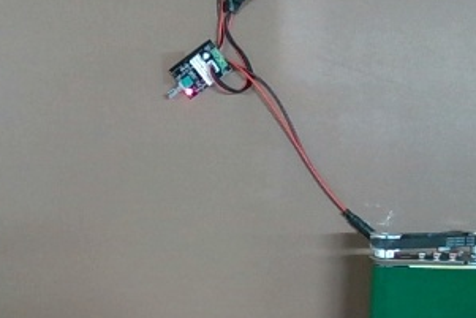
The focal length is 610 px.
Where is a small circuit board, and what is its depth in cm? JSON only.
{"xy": [195, 73], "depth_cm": 58.8}
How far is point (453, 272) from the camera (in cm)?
55.3
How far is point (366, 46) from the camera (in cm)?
59.5
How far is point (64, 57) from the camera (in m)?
0.595
